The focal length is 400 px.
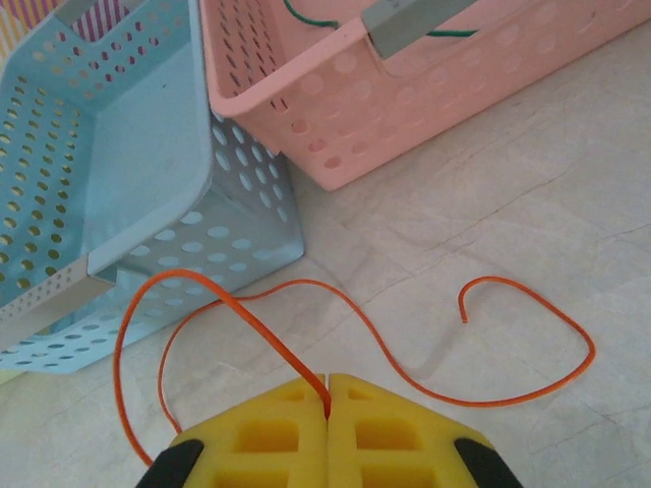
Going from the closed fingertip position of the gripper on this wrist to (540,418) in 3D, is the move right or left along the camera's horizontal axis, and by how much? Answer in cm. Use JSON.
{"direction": "right", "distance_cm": 7.2}

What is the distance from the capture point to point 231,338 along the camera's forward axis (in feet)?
0.70

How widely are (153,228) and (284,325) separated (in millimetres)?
84

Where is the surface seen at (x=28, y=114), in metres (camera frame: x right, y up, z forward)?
(-0.246, 0.111, 0.334)

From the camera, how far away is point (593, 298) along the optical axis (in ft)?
0.46

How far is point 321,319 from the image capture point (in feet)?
0.62

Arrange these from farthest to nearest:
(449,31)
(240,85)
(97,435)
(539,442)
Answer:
(97,435)
(449,31)
(240,85)
(539,442)

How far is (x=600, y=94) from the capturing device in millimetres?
167

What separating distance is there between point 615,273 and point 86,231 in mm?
348

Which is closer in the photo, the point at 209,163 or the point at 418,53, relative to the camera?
the point at 209,163

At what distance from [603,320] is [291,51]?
252 millimetres

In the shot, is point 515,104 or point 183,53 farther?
point 183,53

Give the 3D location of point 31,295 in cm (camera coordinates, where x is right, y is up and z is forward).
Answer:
(-12.1, -2.1, 16.5)

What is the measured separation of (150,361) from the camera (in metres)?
0.24

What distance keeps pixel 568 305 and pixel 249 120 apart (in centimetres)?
13.6

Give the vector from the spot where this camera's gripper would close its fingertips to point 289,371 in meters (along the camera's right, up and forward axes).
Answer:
(-0.016, -0.024, 0.094)

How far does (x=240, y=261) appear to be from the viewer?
0.625ft

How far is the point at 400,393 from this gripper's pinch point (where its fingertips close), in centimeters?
7.6

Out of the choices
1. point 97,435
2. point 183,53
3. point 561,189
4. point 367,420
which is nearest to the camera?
point 367,420

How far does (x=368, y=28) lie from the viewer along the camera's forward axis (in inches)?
5.08

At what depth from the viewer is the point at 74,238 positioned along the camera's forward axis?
1.036ft

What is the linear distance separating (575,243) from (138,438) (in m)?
0.23

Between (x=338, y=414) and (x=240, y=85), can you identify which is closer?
(x=338, y=414)

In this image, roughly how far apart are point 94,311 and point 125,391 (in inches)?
2.66

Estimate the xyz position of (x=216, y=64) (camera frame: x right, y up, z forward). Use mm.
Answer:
(-44, 77, 168)

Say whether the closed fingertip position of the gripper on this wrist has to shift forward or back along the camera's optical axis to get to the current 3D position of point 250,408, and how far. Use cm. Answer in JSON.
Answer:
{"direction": "back", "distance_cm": 1.9}

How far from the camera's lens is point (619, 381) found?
0.416ft
